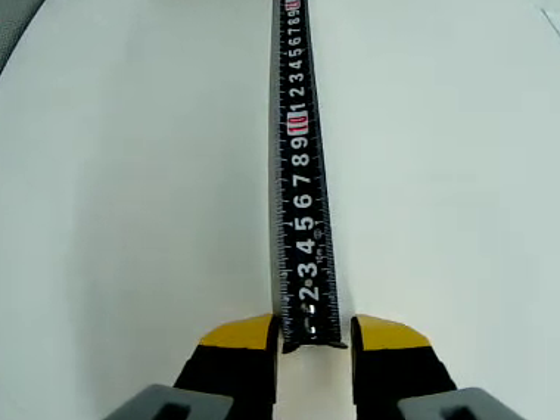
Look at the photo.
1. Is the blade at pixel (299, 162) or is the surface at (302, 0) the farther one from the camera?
That would be the surface at (302, 0).
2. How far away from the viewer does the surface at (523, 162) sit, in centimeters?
It's roughly 15.2 centimeters from the lens.
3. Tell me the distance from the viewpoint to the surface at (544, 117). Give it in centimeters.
16.1 centimeters.
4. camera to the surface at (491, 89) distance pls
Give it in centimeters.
It's about 16.7 centimeters away.
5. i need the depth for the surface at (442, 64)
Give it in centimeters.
The surface at (442, 64) sits about 17.2 centimeters away.
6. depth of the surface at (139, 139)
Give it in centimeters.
I'd say 16.0 centimeters.
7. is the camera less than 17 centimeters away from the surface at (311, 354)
yes
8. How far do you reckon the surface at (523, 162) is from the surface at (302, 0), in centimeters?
~18.4 centimeters
